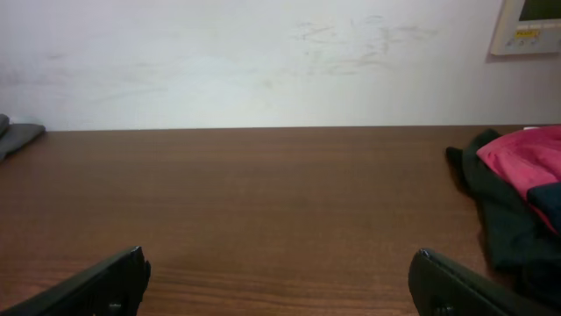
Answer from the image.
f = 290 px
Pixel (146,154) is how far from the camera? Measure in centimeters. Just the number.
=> 55.7
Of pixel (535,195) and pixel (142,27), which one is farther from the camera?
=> pixel (142,27)
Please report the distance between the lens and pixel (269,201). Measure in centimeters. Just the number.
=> 40.6
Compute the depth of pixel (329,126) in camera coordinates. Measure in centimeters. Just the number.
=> 62.4
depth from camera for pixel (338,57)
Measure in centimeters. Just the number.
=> 55.6
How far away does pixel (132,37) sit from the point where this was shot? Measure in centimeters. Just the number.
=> 57.3
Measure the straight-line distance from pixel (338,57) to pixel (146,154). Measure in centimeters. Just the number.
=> 42.2
